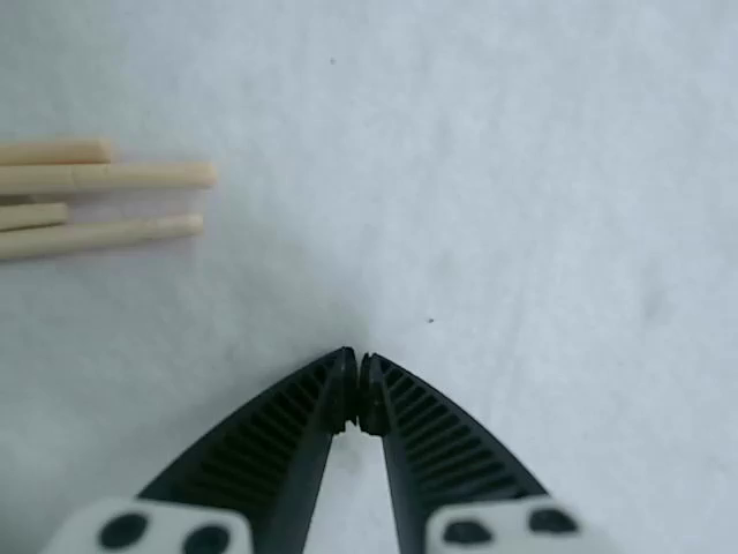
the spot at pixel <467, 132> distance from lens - 146 mm
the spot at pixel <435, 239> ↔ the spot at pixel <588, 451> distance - 87 mm
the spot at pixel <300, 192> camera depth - 136 mm
